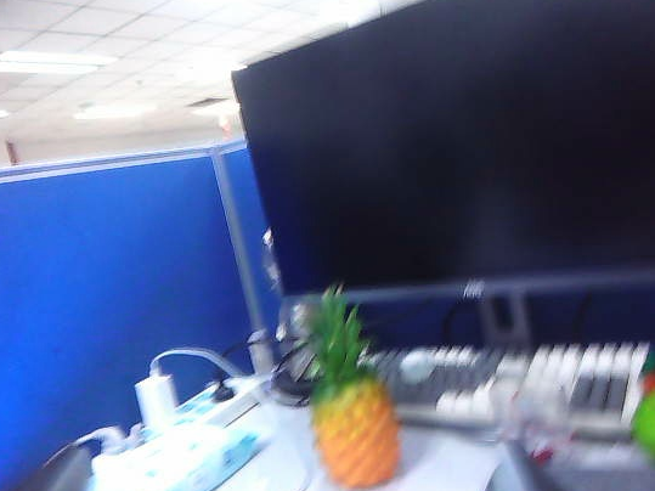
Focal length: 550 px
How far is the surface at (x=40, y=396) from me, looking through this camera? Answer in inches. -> ~30.9 in
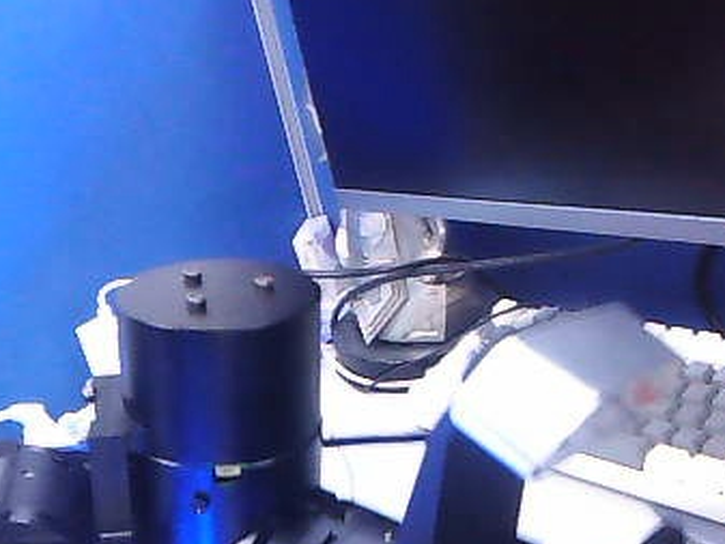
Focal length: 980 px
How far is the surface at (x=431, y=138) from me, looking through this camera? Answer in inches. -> ~25.1 in
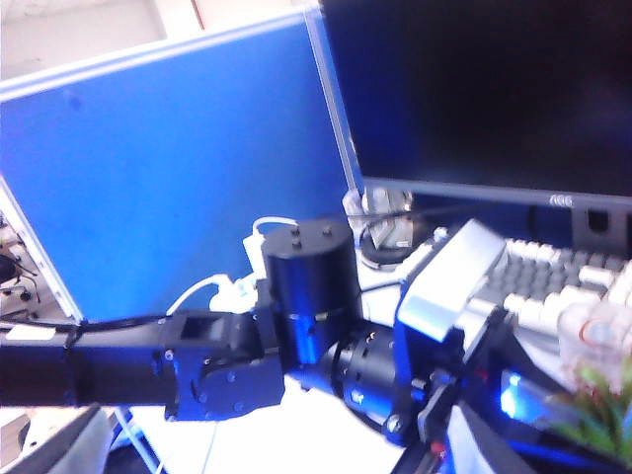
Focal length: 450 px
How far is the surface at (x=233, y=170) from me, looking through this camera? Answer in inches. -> ~32.8 in
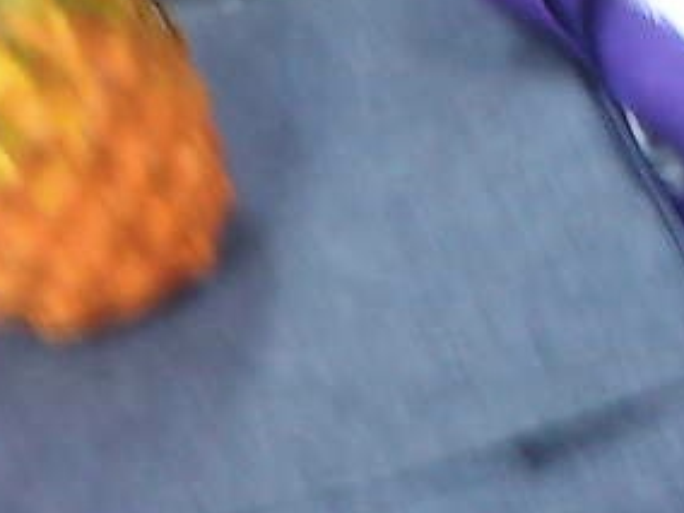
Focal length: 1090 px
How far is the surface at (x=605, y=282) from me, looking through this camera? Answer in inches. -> ~12.1 in
